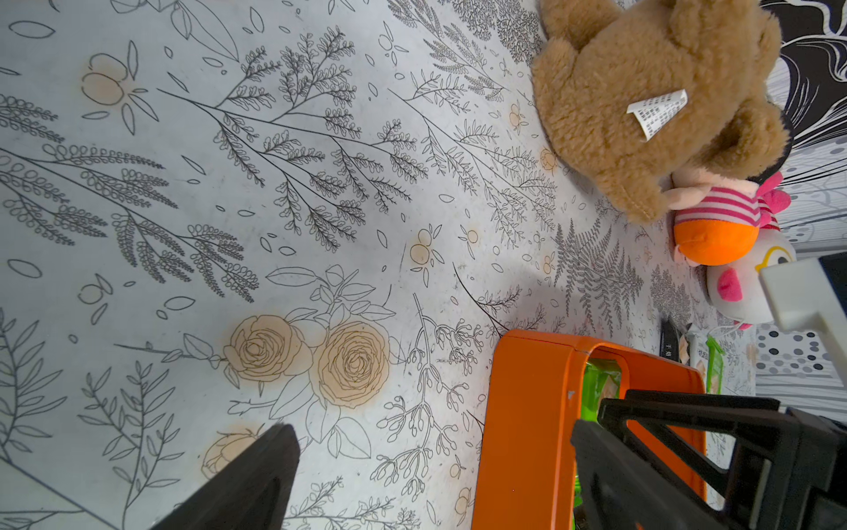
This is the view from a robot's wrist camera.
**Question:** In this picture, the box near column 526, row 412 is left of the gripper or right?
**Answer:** Right

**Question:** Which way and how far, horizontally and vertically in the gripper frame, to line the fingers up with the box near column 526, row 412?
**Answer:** 5.5 cm right; 5.6 cm down

